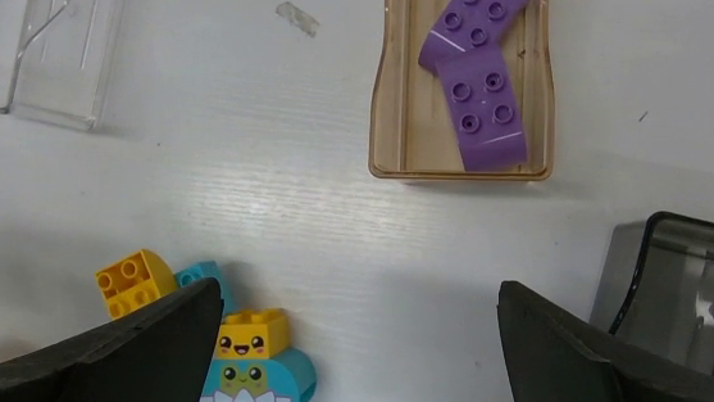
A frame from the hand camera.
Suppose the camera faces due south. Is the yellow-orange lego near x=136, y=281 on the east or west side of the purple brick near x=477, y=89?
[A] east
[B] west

[A] east

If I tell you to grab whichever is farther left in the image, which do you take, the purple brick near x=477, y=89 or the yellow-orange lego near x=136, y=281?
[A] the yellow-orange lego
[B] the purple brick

[A] the yellow-orange lego

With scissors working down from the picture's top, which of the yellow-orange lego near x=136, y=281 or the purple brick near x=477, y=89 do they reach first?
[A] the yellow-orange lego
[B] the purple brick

[B] the purple brick

